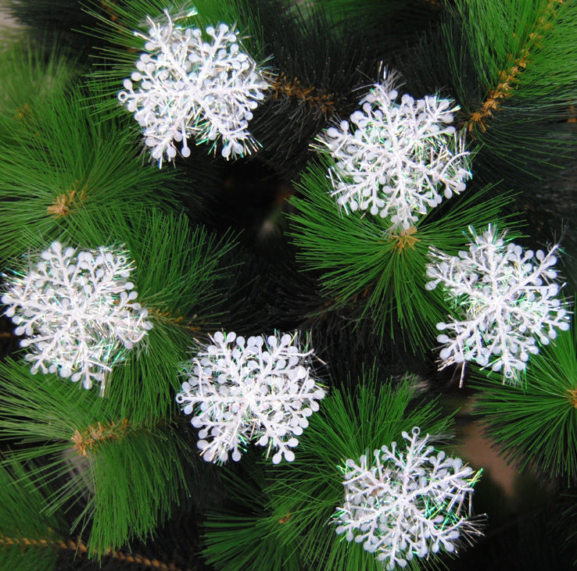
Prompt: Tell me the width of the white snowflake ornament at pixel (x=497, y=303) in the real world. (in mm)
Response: approximately 100 millimetres

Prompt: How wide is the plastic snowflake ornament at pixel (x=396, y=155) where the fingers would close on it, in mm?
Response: approximately 94 millimetres

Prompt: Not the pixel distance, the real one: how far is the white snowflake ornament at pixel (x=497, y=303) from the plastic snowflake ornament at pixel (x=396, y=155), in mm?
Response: approximately 109 millimetres

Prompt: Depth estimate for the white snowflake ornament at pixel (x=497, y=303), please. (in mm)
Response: approximately 471 millimetres

